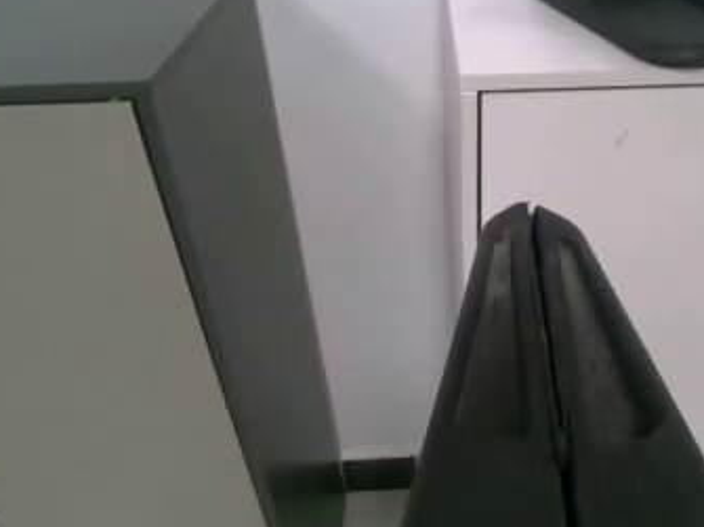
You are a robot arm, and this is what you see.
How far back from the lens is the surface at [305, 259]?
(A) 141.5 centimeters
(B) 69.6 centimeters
(B)
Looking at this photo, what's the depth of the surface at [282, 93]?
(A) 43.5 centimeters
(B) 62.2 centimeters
(B)
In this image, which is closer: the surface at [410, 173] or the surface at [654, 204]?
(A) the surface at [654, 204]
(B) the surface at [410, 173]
(A)
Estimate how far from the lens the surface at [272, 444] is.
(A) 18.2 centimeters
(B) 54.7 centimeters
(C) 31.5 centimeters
(B)
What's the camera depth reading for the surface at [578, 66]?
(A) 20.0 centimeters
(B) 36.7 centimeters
(B)
